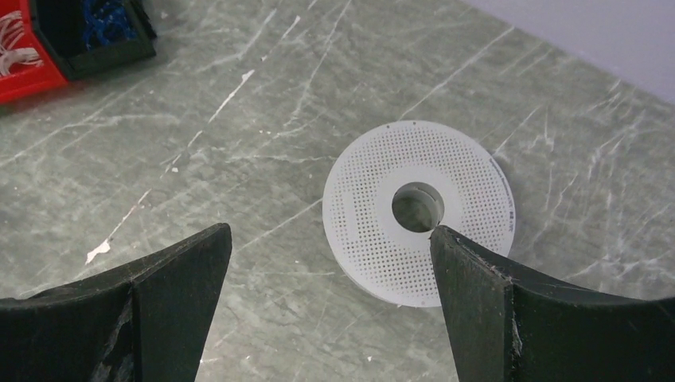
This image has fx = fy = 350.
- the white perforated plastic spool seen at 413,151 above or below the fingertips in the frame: Above
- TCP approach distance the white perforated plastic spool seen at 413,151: 19 centimeters
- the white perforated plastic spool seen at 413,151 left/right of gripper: Right
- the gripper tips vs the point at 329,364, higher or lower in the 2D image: Higher
